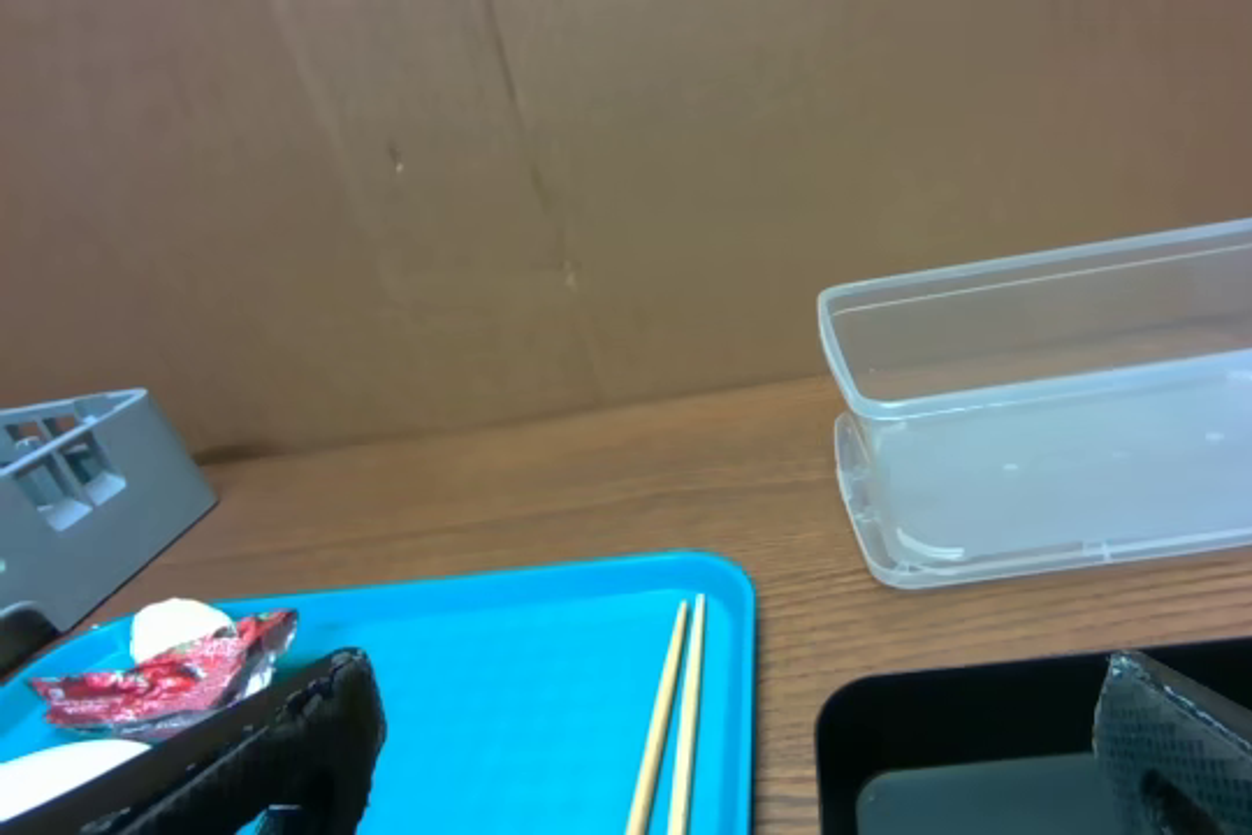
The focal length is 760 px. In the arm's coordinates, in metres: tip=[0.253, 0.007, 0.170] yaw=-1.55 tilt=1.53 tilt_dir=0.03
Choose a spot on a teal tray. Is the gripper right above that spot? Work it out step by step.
Teal tray: at (518, 652)
Spot straight below the gripper: below the picture
Error right in the picture ≈ -0.146 m
Error up in the picture ≈ 0.219 m
Picture right, in the arm's axes = (cos(yaw), sin(yaw)) = (cos(-1.55), sin(-1.55)) = (0.021, -1.000)
Picture up, in the arm's axes = (-sin(yaw), cos(yaw)) = (1.000, 0.021)
Move = error right · picture right + error up · picture up = -0.146 · (0.021, -1.000) + 0.219 · (1.000, 0.021) = (0.216, 0.151) m
Target = tip + move = (0.253, 0.007) + (0.216, 0.151) = (0.469, 0.158) m
Length of the move = √(0.216² + 0.151²) = 0.264 m
Lined up (within 0.02 m)? 0.264 ≥ 0.02, so no
